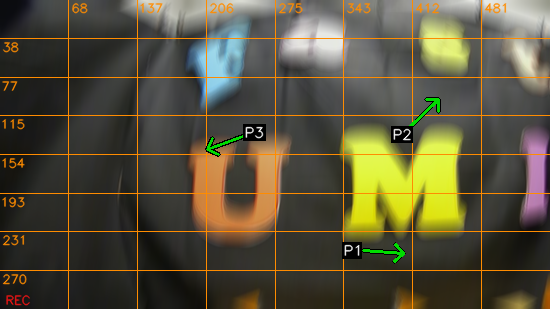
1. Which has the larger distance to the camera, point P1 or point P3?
Point P3 sits farther back.
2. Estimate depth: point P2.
About 52.1 centimeters from the camera.
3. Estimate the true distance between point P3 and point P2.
I get 58.4 centimeters.
